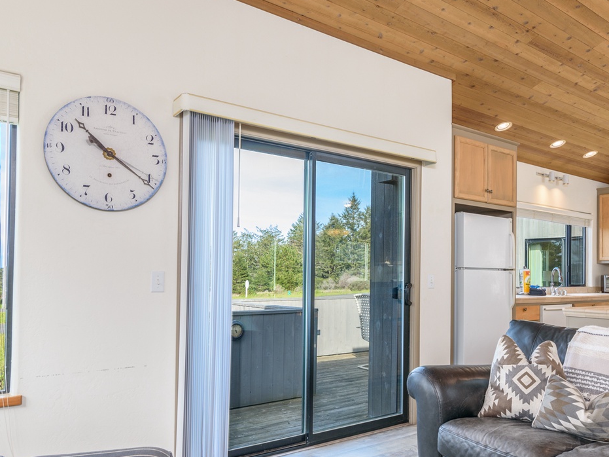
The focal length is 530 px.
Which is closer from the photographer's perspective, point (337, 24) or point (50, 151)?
point (50, 151)

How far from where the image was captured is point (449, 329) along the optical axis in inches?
165

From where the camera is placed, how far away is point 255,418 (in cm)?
340

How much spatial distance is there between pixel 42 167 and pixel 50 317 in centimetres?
72

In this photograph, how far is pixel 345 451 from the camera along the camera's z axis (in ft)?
11.0

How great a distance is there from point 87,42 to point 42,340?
1.48m

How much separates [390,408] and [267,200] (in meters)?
1.83

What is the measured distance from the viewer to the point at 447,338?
4177mm

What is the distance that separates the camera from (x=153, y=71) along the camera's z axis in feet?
10.2

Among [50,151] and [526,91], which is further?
[526,91]

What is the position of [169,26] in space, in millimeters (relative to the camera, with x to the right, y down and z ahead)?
(-712, -1094, 3177)

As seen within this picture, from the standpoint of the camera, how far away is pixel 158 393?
298 cm

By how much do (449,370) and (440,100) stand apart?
2.53 meters

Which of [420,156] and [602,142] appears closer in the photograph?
[420,156]

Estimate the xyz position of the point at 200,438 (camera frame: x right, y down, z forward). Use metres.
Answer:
(-0.56, 1.16, 2.98)

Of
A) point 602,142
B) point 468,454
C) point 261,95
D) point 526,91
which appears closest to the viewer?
point 468,454

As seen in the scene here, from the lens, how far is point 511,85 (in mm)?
4528

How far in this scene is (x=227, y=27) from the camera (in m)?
3.35

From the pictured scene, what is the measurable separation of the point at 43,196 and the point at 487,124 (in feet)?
12.9

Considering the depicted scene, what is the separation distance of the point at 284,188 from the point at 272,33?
96 cm

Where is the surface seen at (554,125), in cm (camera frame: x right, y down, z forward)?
(259, -108, 528)

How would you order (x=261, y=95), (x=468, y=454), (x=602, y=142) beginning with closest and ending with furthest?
1. (x=468, y=454)
2. (x=261, y=95)
3. (x=602, y=142)

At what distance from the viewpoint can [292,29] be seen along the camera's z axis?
3595 mm
